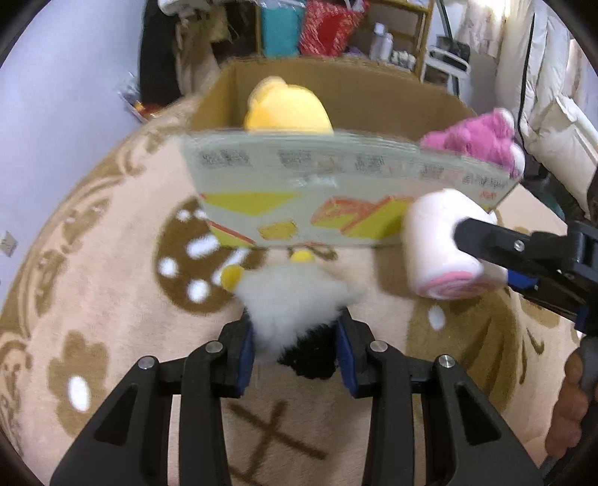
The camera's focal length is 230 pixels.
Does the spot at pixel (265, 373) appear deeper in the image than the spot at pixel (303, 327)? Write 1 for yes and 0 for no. 1
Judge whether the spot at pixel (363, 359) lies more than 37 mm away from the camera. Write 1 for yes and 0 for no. 1
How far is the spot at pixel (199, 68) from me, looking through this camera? approx. 737 mm
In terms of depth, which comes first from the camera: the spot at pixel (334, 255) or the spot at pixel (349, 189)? the spot at pixel (349, 189)
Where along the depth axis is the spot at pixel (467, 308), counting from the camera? approx. 152 mm
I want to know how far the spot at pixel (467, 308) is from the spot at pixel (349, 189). approx. 149 mm
